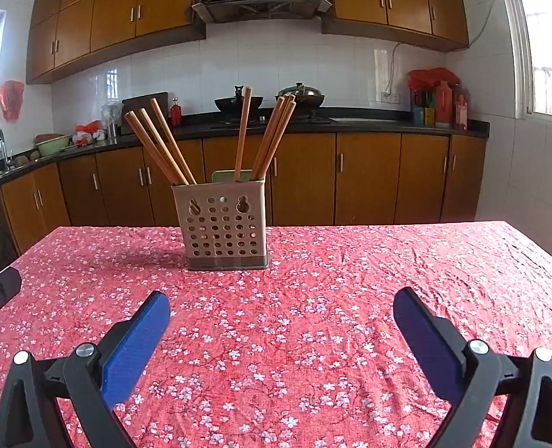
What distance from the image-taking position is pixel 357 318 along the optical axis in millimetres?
308

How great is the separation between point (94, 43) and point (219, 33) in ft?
3.193

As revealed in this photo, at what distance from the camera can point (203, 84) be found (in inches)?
70.57

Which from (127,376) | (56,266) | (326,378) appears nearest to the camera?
(127,376)

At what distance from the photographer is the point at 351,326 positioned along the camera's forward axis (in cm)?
29.7

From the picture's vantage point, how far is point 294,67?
1.763 meters

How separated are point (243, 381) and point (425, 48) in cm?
251.0

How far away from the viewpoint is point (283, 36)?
166.2 cm

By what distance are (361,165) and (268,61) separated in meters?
1.053

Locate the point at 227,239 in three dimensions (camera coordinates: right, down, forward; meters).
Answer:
(-0.073, 0.023, 0.398)

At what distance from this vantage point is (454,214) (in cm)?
165.8

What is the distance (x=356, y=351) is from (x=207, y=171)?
1404 millimetres

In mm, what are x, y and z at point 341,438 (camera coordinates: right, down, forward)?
(54, 184, 170)

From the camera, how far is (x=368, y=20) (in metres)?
1.307

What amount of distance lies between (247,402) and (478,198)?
2119 millimetres

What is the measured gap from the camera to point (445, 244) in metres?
0.459

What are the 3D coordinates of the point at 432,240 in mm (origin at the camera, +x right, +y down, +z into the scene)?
(314, 35, 479)

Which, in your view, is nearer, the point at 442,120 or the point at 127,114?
the point at 127,114

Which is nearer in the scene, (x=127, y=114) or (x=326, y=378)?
(x=326, y=378)

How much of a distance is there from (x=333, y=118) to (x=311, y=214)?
0.795 m

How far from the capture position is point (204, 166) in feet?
4.885

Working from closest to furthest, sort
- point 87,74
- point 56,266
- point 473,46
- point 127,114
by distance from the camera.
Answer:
point 127,114
point 56,266
point 473,46
point 87,74

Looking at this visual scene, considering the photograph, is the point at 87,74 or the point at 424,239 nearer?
the point at 424,239
